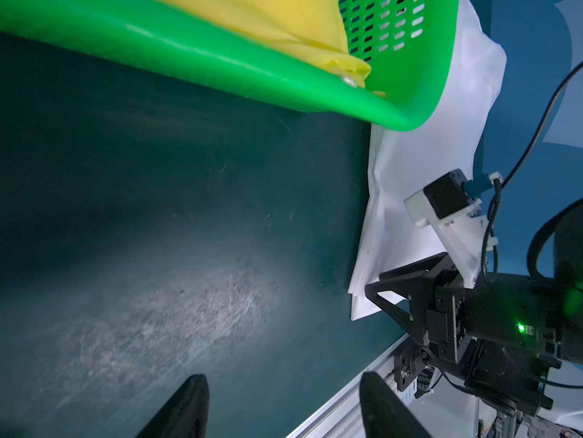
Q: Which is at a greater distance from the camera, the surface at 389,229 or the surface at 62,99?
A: surface at 389,229
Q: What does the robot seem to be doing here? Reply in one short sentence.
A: A robot arm seems to be handling a sheet of white material.
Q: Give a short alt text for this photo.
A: Black robot gripper by white material and a green basket
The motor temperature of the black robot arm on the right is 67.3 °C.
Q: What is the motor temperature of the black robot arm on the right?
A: 67.3 °C
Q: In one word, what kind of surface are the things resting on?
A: Table
